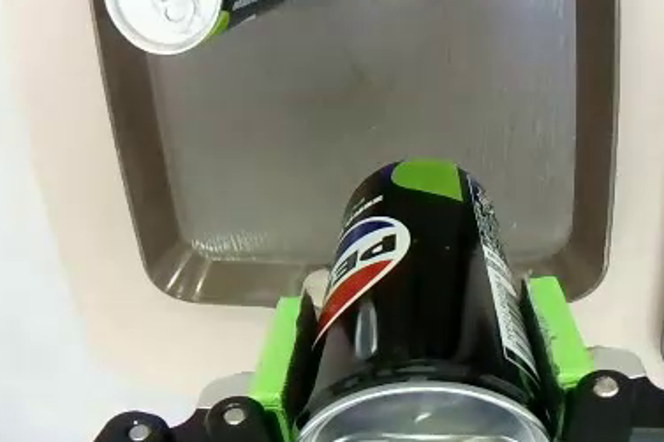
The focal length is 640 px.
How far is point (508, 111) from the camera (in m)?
0.350
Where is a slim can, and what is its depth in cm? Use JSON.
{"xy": [425, 437], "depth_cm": 9.9}
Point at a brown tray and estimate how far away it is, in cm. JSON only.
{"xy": [444, 30], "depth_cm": 34.0}
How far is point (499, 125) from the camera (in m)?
0.353
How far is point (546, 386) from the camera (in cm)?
10.8
